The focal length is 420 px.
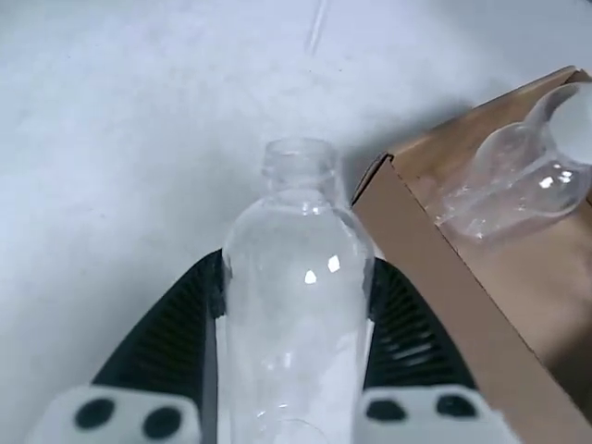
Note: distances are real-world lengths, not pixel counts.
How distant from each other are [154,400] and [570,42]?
1.488ft

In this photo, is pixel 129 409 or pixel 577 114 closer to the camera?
pixel 129 409

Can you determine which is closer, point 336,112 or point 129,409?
point 129,409

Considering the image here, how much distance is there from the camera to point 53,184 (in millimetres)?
219

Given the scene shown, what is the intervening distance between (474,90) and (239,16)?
0.187m

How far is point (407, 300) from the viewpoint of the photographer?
0.367 ft

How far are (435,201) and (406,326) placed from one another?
0.164 m

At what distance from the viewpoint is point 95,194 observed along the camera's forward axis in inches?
8.73

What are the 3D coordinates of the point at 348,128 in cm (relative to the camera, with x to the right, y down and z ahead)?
(2.9, -6.3, 28.0)

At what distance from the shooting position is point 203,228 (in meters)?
0.225

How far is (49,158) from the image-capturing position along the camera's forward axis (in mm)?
226

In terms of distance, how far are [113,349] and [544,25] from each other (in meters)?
0.438

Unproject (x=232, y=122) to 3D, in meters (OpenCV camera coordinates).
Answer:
(-0.046, -0.063, 0.263)

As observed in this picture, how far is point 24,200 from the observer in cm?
21.2

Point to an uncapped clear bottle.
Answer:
(296, 232)

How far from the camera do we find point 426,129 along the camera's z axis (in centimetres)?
29.4

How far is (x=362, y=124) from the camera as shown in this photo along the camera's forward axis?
0.284m
